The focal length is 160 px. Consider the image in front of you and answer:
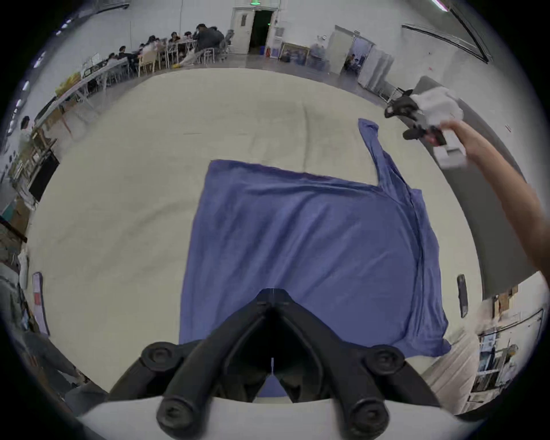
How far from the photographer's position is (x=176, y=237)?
0.22 m

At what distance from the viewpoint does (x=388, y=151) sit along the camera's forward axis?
0.48 meters

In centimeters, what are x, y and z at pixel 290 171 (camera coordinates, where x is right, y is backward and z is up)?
(3.1, -31.6, 9.8)

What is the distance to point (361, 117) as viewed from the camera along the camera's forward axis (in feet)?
1.92

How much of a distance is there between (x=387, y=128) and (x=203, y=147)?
87.3 centimetres

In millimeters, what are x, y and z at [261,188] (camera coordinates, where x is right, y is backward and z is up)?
(-24, -283, 57)

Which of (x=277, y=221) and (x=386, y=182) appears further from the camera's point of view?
(x=386, y=182)

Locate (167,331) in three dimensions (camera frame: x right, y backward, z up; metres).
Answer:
(-0.145, -0.152, -0.149)

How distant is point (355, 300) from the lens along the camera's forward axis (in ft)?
0.71

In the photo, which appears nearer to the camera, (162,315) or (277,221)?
(162,315)

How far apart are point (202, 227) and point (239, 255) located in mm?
71

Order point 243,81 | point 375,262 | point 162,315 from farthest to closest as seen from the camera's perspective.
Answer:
point 243,81, point 375,262, point 162,315

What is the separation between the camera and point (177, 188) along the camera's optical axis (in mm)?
253

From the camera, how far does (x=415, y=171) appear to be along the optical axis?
1.552 ft

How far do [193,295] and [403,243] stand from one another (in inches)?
16.10

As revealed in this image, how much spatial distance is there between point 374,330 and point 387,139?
721 millimetres

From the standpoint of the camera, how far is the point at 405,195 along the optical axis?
13.89 inches

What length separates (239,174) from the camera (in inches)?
11.31

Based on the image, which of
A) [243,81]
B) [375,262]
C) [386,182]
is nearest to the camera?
[375,262]

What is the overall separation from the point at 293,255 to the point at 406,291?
246mm

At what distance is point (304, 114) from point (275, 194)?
370 millimetres

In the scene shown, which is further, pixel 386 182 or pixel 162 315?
pixel 386 182

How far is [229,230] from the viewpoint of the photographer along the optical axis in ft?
0.78
